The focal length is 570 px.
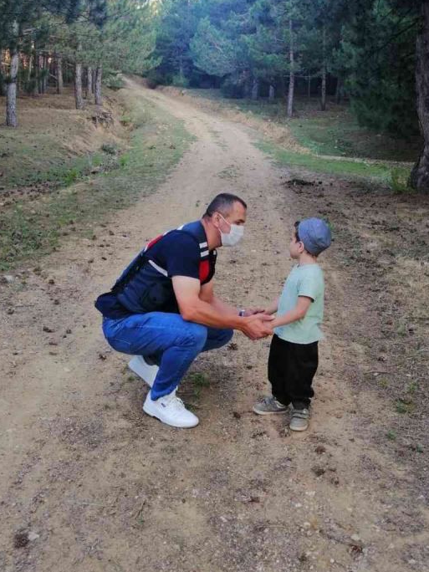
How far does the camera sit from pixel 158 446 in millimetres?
3697

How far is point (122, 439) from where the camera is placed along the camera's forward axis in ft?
12.4

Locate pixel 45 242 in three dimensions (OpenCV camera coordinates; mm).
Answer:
(-2413, -635, 8202)

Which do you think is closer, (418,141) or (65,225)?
(65,225)

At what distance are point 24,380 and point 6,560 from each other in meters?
1.82

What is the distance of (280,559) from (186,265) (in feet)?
5.65

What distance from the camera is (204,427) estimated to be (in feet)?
12.9

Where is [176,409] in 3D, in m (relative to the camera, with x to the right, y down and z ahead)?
(-0.25, 0.83, 3.94)

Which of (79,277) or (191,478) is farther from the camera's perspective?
(79,277)

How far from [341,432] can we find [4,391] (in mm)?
2456

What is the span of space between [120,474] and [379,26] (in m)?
14.4

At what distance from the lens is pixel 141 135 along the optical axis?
25.7 meters

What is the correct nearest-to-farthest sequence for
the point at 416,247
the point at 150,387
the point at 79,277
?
the point at 150,387
the point at 79,277
the point at 416,247

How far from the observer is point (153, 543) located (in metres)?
2.96

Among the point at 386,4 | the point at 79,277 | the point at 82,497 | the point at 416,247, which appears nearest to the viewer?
the point at 82,497

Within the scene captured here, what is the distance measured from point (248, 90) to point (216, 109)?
816 cm

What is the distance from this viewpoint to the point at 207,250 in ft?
12.3

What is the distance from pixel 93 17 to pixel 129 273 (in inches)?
323

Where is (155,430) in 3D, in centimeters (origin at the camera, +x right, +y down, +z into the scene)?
(-39, 95, 388)

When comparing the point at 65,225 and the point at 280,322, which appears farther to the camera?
the point at 65,225

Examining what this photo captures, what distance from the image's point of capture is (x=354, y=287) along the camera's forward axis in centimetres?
680

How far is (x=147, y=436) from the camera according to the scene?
3.80 metres

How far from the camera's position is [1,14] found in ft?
29.2
